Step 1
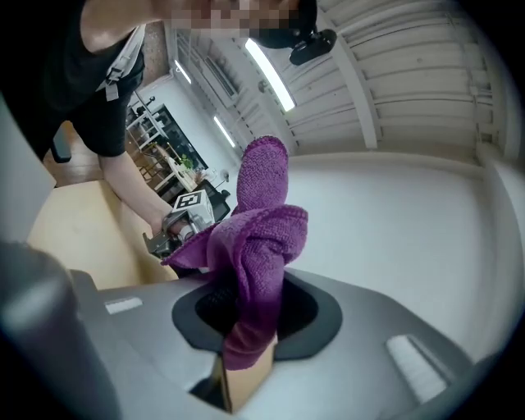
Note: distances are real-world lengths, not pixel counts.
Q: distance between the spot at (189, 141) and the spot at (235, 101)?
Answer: 2.22m
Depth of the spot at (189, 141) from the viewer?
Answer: 3.87m
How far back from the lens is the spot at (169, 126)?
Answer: 3.42m
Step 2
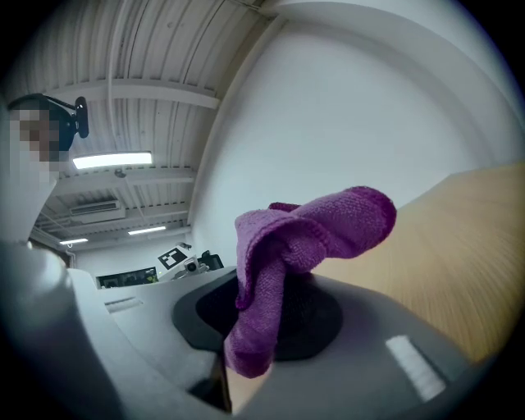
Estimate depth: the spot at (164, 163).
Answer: 2.10m
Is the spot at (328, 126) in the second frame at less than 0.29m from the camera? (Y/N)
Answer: N
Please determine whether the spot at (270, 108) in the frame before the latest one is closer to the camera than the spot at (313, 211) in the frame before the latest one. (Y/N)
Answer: N
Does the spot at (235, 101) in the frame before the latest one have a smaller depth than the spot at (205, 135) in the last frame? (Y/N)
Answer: N
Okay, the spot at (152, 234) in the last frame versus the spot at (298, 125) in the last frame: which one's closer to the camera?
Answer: the spot at (298, 125) in the last frame
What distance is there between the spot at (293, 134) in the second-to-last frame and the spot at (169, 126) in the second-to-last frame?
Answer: 4.29m
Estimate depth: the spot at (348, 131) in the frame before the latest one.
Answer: 1.49m
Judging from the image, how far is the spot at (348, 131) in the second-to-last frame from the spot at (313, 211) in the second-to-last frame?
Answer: 1.43m
